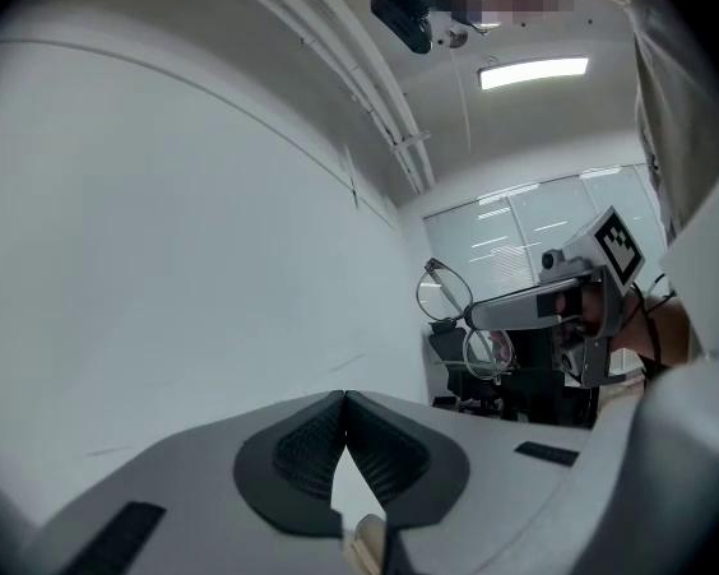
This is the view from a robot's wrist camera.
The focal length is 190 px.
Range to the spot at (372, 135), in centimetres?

Approx. 160.6 cm.

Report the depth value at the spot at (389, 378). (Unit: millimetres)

Approx. 1070 mm.

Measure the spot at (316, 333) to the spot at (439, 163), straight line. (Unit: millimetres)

Approx. 2300 mm.

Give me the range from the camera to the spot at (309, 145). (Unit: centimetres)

Approx. 82.5 cm.

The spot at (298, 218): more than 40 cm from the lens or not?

Yes.

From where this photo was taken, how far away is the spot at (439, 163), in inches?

Approx. 76.2 in.

